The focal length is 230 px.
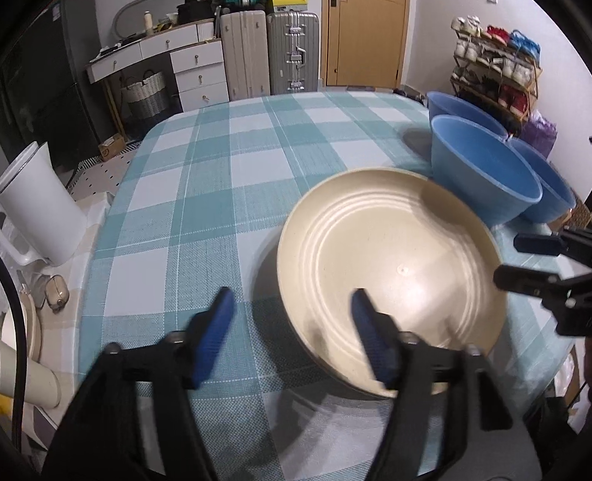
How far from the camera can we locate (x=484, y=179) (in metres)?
0.176

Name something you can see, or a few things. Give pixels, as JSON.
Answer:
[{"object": "shoe rack", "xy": [494, 66]}]

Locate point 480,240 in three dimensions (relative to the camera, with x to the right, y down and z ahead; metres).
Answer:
(0.204, 0.002, 0.197)

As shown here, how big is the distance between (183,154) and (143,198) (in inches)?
4.79

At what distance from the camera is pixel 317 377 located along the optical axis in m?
0.166

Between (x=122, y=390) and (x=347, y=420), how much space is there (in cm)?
16.6

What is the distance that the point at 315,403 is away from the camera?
152 millimetres

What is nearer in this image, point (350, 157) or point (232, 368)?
point (232, 368)

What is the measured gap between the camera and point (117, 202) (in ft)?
0.968

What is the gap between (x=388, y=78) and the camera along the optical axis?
7.168 feet

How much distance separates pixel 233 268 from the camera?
0.229 m

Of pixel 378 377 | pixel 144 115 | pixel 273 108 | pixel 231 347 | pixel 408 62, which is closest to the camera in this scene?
pixel 378 377

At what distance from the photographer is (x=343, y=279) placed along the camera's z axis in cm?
21.0

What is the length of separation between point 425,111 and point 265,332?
2.321 feet

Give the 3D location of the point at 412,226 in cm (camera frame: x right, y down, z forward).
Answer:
(13.2, -1.5, 24.0)

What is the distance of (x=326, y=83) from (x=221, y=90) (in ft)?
4.197

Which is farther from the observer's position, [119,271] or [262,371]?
[119,271]

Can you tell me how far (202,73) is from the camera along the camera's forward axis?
1.305 m
